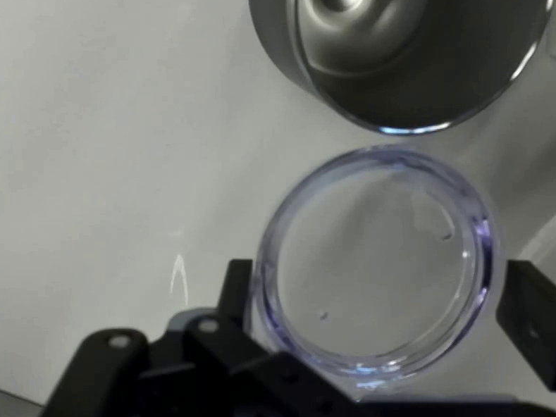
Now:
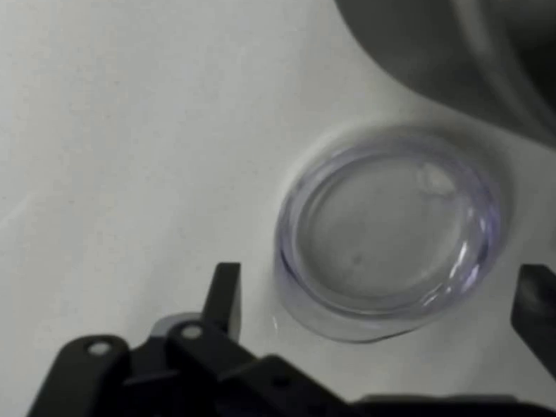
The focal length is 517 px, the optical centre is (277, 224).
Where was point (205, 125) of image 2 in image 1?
[162, 86]
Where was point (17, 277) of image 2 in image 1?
[6, 178]
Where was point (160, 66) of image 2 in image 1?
[137, 42]
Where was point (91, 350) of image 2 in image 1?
on the gripper
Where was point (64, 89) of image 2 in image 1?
[67, 47]
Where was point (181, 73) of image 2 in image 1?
[151, 49]
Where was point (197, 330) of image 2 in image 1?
on the gripper
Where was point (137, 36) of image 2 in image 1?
[124, 20]
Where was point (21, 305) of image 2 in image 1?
[5, 200]
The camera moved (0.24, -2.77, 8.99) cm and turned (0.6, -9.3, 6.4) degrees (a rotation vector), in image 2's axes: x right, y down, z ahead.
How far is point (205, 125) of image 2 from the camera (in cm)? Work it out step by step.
Match in image 1: (162, 86)
Lens distortion: small
Corrected for the turn = (162, 86) rotated by (-0.6, 9.3, -6.4) degrees = (234, 104)
Disparity in x = 234 - 205 = 29 px
Pixels from centre = 234 - 277 = -43 px
Depth = (focal length × move right - pixels from centre × move ahead) / disparity = (517 × 0.24 - (-43) × 8.99) / 29 = (124.08 - (-386.57)) / 29 = 510.65 / 29 = 17.6 cm
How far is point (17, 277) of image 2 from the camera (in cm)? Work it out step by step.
Match in image 1: (6, 178)
Lens distortion: small
Corrected for the turn = (6, 178) rotated by (-0.6, 9.3, -6.4) degrees = (103, 210)
Disparity in x = 103 - 17 = 86 px
Pixels from centre = 103 - 277 = -174 px
Depth = (focal length × move right - pixels from centre × move ahead) / disparity = (517 × 0.24 - (-174) × 8.99) / 86 = (124.08 - (-1564.26)) / 86 = 1688.34 / 86 = 19.6 cm
